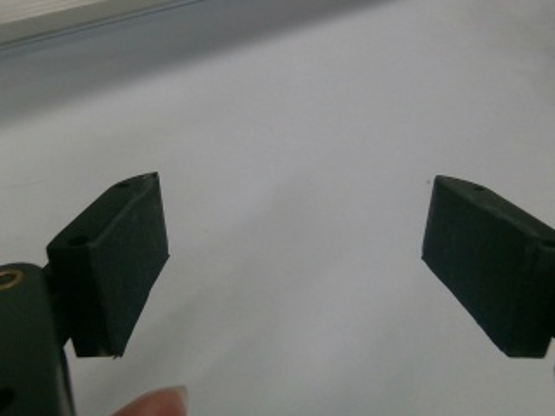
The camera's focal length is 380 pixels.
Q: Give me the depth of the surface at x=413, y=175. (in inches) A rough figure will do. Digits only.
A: 8
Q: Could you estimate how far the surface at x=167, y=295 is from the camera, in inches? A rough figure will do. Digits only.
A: 6
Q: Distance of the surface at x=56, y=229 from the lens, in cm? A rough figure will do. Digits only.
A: 14
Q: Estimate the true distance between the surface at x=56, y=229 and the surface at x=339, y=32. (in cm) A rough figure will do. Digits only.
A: 22
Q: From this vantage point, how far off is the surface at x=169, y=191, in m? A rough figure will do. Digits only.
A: 0.17
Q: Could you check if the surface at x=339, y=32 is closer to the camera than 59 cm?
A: yes
